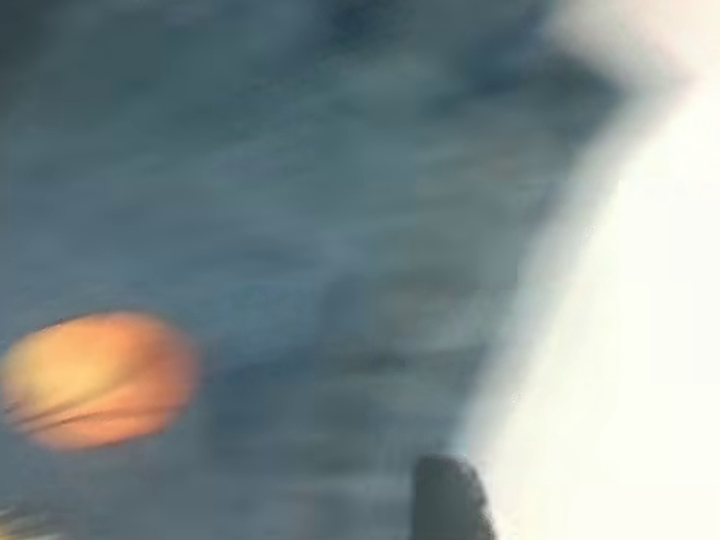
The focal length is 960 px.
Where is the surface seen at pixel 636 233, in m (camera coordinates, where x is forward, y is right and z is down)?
(0.192, 0.054, -0.007)

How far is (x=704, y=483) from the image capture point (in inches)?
8.18

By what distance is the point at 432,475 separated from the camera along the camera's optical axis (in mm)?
121

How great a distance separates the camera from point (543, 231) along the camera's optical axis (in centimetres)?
19.0

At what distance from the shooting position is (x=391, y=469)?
19.6 cm

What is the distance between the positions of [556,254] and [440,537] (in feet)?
0.322

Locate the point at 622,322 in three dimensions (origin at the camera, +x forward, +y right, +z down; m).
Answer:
(0.197, 0.052, 0.010)

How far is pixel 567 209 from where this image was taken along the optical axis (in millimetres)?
189

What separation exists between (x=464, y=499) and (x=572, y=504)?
10.0 centimetres

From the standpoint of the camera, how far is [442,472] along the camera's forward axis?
0.122 m

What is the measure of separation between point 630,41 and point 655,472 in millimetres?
88

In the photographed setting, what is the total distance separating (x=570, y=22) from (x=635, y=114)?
0.022 metres

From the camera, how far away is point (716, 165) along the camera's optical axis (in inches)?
7.47

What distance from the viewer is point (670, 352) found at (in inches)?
7.84

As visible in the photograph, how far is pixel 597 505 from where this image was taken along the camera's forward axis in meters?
0.207

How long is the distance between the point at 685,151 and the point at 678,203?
1.0cm

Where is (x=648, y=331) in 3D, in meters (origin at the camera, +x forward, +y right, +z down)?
(0.198, 0.057, 0.012)
